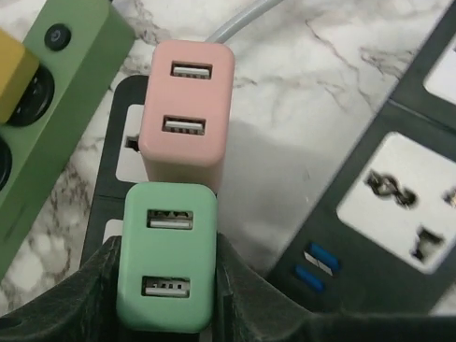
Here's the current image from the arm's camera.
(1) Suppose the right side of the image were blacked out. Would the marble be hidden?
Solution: yes
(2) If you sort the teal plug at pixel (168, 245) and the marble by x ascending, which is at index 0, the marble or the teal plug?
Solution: the teal plug
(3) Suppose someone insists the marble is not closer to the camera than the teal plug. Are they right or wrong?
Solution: right
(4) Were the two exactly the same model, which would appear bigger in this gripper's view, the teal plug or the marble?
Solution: the teal plug
